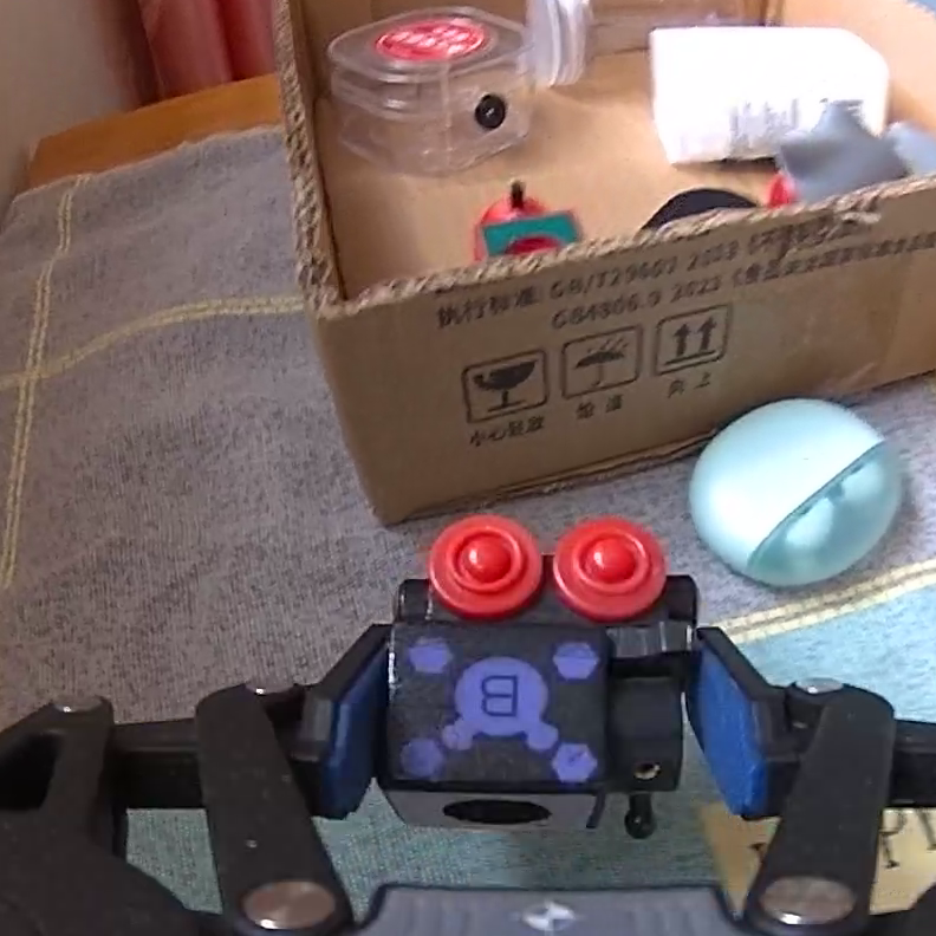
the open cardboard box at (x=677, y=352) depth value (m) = 0.222
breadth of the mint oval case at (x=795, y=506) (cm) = 5.2
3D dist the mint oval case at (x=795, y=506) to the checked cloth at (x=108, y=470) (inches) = 8.0
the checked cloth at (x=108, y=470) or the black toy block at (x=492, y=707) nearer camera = black toy block
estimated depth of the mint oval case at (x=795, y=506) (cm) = 21.5
